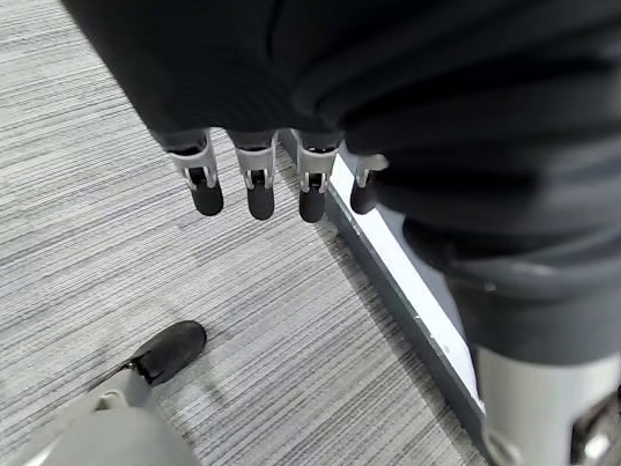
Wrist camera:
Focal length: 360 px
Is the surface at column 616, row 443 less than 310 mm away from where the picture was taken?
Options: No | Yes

No

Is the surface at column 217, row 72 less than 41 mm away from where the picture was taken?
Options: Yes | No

No

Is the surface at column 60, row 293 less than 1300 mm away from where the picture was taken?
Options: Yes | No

Yes

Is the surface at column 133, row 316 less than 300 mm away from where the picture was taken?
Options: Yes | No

No

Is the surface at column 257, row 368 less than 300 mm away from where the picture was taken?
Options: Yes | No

No

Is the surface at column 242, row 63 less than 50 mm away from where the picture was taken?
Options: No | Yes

No

